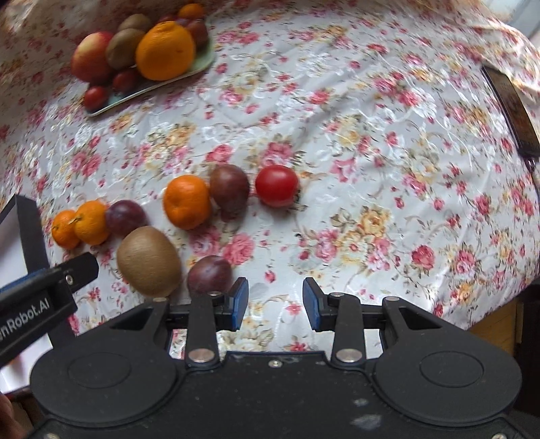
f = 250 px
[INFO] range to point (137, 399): 0.04 meters
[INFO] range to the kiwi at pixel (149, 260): 0.16 meters
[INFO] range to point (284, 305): 0.19 meters
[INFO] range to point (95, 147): 0.22 meters
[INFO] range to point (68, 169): 0.22 meters
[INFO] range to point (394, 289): 0.19 meters
